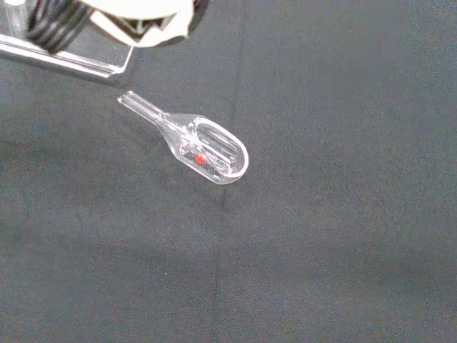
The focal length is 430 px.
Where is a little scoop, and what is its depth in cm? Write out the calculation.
Pixel: (203, 147)
Edges: (125, 93), (244, 173)
Apparent size = √((244 − 125)² + (173 − 93)²) = 143 px
Actual size ≈ 10.6 cm
Distance = focal length × actual size ÷ apparent size = 430 × 10.6 ÷ 143 = 31.9 cm
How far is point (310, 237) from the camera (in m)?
0.31
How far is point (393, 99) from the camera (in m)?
0.42
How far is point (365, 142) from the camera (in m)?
0.38
